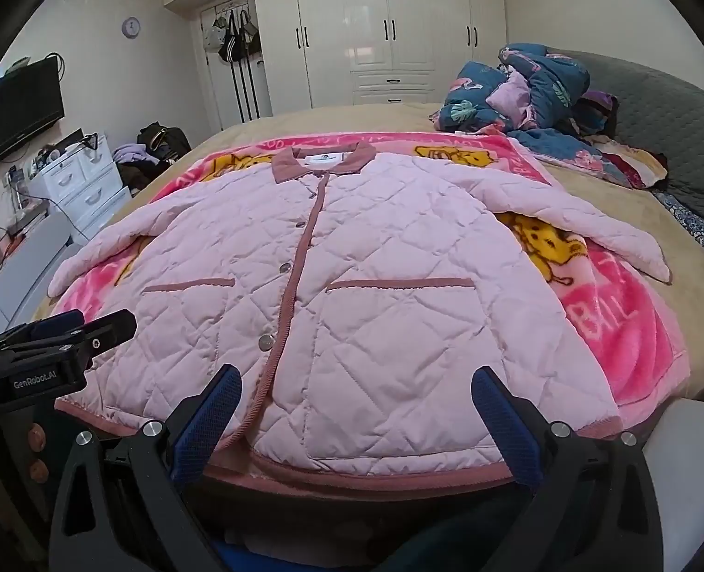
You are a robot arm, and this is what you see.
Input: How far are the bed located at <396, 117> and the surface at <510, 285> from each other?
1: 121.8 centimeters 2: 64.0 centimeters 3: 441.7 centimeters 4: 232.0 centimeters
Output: 1: 121.8 centimeters
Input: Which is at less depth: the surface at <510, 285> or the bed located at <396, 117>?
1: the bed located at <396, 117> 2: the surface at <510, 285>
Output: 2: the surface at <510, 285>
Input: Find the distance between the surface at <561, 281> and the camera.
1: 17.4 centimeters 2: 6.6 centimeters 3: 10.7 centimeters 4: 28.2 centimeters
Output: 4: 28.2 centimeters
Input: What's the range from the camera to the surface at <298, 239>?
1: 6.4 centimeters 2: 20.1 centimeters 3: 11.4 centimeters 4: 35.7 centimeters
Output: 4: 35.7 centimeters
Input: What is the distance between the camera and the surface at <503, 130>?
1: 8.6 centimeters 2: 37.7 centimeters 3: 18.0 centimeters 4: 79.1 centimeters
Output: 4: 79.1 centimeters
